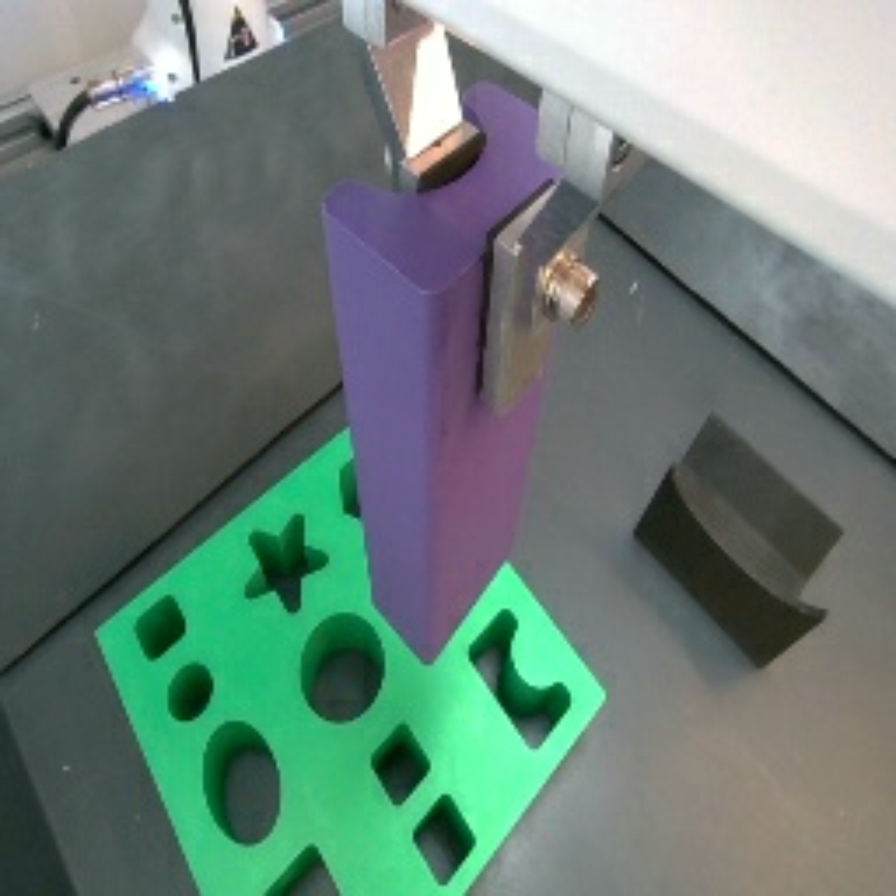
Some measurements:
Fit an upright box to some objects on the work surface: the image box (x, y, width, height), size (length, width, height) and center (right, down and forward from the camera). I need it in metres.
black plastic bracket: [634, 416, 210, 249], [0.118, 0.107, 0.064], [0.229, 0.046, 0.427] m

